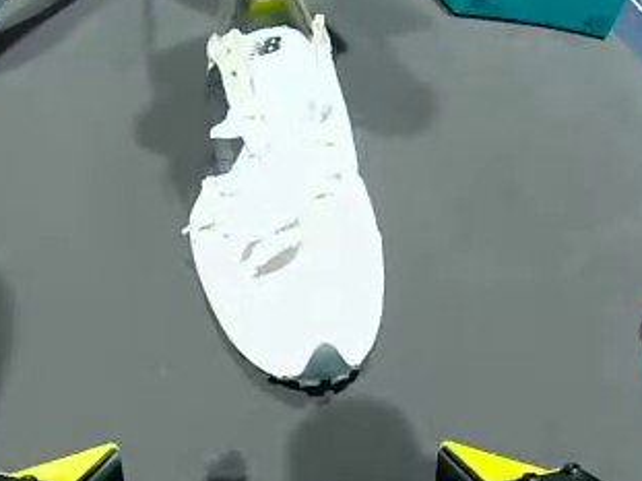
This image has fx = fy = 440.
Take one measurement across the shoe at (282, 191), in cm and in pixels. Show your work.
Actual span ≈ 10.1 cm
Endpoints: (190, 215), (360, 172)
Span in pixels = sqrt((360 - 190)^2 + (215 - 172)^2) = 175 px
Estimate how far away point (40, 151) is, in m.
0.331
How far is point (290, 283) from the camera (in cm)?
22.0
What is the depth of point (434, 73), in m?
0.370
